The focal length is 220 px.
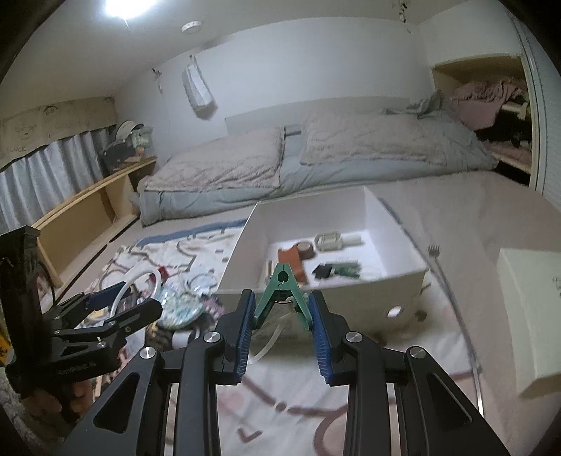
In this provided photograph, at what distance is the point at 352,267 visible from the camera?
1.314 feet

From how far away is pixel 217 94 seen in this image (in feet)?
3.41

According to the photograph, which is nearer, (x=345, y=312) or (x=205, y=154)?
(x=345, y=312)

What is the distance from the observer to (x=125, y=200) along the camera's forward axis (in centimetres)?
104.6

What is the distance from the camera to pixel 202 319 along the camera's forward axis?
33.2cm

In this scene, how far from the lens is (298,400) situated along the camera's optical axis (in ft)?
0.70

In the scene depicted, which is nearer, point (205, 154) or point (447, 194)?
point (447, 194)

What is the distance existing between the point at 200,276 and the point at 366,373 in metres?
0.48

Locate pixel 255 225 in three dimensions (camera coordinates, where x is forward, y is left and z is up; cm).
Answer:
(46.3, 5.9, 3.4)

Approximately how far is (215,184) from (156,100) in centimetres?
88.1

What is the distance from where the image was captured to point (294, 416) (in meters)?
0.19

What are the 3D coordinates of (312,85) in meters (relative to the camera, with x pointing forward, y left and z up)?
(0.999, -0.170, 0.897)

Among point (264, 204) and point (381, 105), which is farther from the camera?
point (381, 105)

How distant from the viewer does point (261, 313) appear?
0.367 feet

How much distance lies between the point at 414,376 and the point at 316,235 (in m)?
0.49

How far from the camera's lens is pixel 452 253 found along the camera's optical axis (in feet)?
1.20

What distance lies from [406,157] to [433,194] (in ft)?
0.78

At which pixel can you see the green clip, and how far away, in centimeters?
(282, 294), 12.2 centimeters
